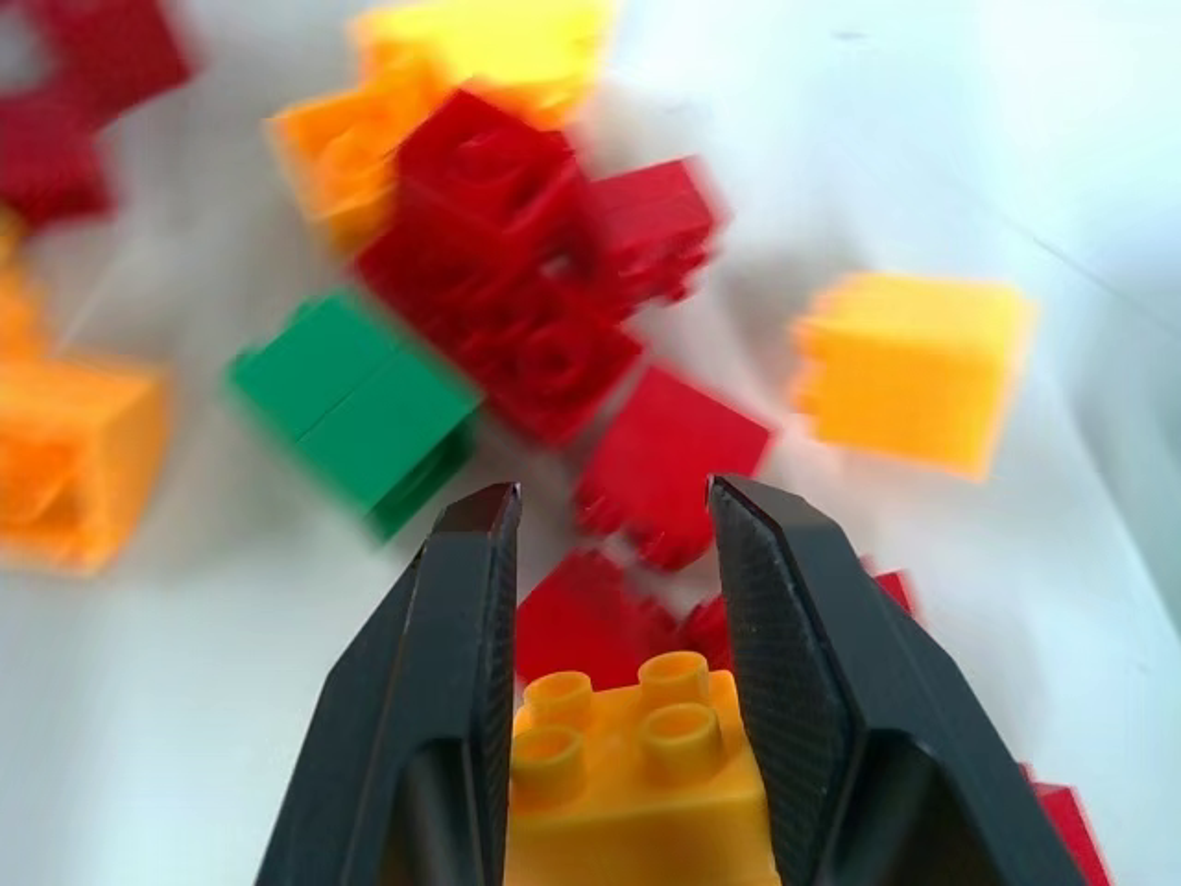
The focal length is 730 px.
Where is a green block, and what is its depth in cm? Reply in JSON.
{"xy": [395, 438], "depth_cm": 13.5}
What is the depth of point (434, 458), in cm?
14.4
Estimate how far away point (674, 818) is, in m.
0.078
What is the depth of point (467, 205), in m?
0.144
